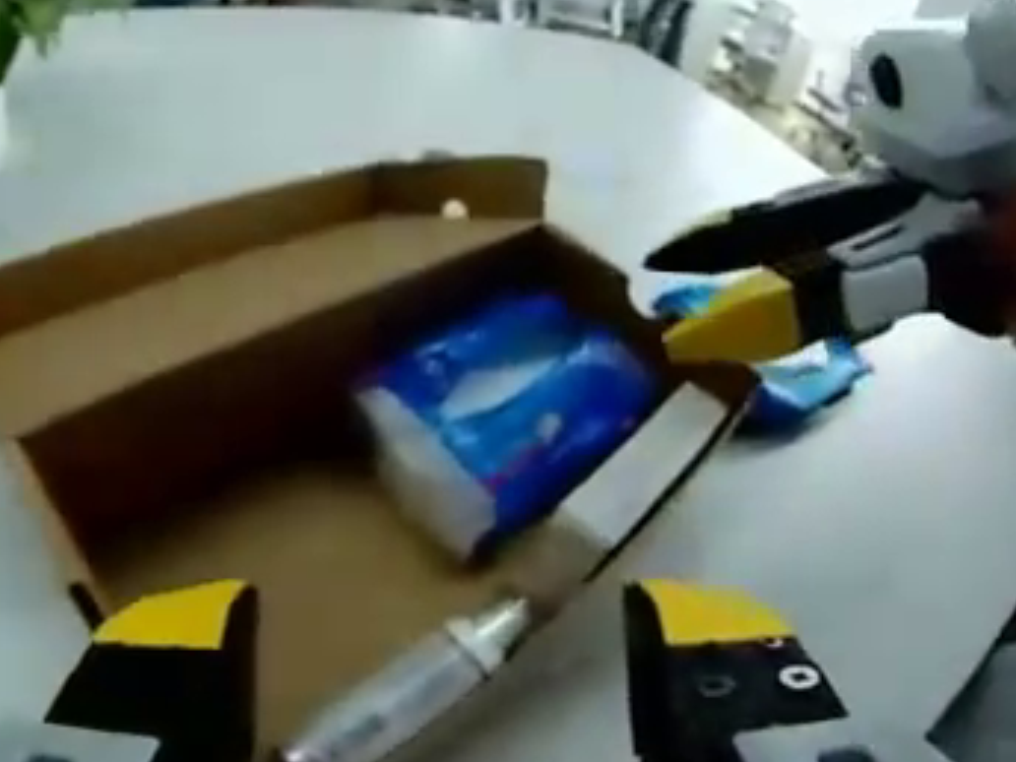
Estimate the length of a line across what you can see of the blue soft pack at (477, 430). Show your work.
Actual size ≈ 13.7 cm
Edges: (390, 490), (613, 340)
Size in the image = sqrt((613 - 390)^2 + (490 - 340)^2) = 269 px
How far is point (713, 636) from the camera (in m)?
0.080
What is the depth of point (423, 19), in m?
1.040
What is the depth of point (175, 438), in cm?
23.4
